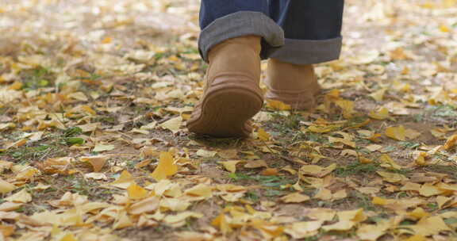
Length of the straight line joining the fallen leaf located at (95, 161) and the spot at pixel (294, 199), in m? 0.35m
I want to know how far the boot sole located at (227, 112) is from the camera. [m] 1.33m
What's the distance to the brown leather boot located at (230, 89) from the camera position, in m? 1.29m
Does the yellow ginkgo leaf located at (295, 198) lie beyond 0.6m of the camera? Yes
Need depth of the fallen leaf located at (95, 161) from the camera. [m] 1.34m
So how far is the rolled jeans cuff located at (242, 29) from the boot sole located at (227, 112), in m? 0.14m
Please tell me the depth of the rolled jeans cuff located at (242, 29) as seen from the camera. [m] 1.32m
Range to the spot at pixel (298, 151), in m? 1.43m
